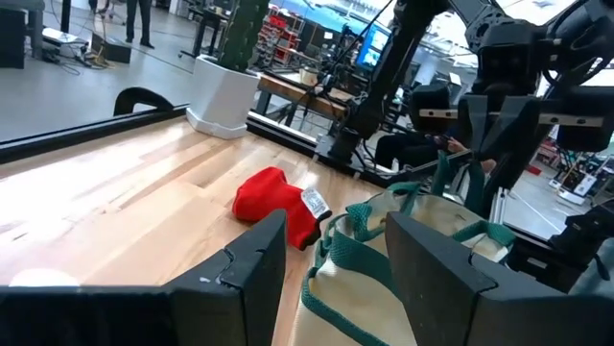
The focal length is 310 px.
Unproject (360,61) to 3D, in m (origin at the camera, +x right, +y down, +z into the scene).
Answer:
(0.522, -1.156, 3.158)

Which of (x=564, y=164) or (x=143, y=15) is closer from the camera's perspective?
(x=564, y=164)

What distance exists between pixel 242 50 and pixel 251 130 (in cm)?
20.9

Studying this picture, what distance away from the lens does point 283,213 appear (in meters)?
0.102

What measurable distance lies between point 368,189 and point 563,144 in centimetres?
42.2

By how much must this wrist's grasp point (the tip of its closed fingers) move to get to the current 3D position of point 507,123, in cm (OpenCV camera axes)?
(18.6, -7.0, 19.4)

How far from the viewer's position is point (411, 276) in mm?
85

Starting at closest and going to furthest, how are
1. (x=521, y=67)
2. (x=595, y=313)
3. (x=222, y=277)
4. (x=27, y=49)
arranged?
(x=595, y=313) → (x=222, y=277) → (x=521, y=67) → (x=27, y=49)

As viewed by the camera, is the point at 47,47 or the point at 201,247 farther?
the point at 47,47

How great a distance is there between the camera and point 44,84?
261.1cm

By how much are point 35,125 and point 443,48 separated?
354.5 cm

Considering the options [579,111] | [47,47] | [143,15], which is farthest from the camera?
[143,15]

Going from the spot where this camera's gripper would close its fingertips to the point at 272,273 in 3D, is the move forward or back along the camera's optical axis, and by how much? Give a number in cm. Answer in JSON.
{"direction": "back", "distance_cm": 2.8}

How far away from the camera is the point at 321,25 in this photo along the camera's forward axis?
161.08 inches

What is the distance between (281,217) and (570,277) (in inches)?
37.61

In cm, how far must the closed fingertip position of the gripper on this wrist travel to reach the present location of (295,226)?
28.4

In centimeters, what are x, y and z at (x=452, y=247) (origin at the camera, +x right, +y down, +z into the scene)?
(3.5, 1.8, 7.6)

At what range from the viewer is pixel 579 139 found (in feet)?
1.008

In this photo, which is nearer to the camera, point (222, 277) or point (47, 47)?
point (222, 277)

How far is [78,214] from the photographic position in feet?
1.053

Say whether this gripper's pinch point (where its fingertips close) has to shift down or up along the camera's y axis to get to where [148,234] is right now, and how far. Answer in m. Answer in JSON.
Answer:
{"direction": "down", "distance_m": 0.045}

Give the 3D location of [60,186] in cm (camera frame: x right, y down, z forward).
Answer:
(-28.1, 1.3, 34.8)

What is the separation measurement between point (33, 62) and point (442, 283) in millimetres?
4087

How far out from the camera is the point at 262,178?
0.432 metres

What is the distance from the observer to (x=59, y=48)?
332.2cm

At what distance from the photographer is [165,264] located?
1.002 feet

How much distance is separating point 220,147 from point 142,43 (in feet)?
16.037
